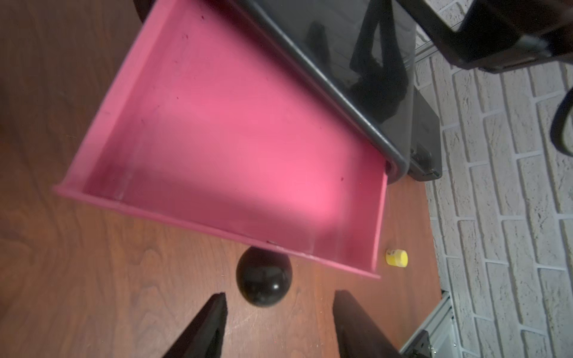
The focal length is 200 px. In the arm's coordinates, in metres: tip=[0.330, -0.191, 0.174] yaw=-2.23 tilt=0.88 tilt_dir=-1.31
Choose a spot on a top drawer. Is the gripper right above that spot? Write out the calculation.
Top drawer: pixel (235, 148)
Spot straight below the gripper: (270, 290)
Error right in the image ~ -0.017 m
Error up in the image ~ 0.072 m
Image right, in the arm's axes = (cos(yaw), sin(yaw)) = (cos(-2.23), sin(-2.23)) = (-0.612, -0.790)
Image up, in the arm's axes = (-sin(yaw), cos(yaw)) = (0.790, -0.612)
Move = error right * image right + error up * image up = -0.017 * (-0.612, -0.790) + 0.072 * (0.790, -0.612) = (0.067, -0.031) m
Goal = tip + move = (0.330, -0.191) + (0.067, -0.031) = (0.397, -0.222) m
Distance to move = sqrt(0.067**2 + (-0.031)**2) = 0.074 m
Lined up (within 0.02 m)? 0.074 >= 0.02, so no
